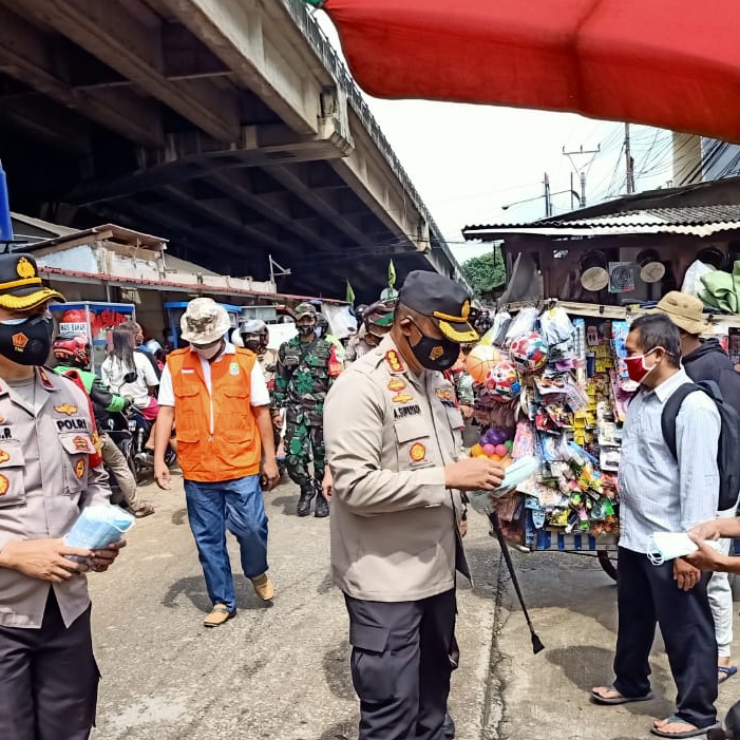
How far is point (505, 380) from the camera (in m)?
5.10
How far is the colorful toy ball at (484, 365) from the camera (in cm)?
579.9
